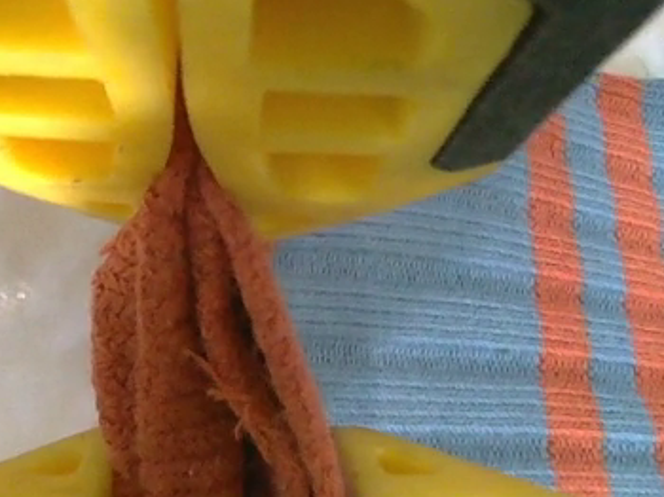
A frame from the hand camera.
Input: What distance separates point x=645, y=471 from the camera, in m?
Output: 0.15 meters.
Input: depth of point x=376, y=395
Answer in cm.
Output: 13 centimeters.
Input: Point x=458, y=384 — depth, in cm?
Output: 14 centimeters.
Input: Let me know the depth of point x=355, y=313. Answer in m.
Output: 0.13 meters.
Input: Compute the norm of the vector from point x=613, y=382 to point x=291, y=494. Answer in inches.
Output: 4 inches.
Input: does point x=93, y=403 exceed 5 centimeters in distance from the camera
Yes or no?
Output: Yes.
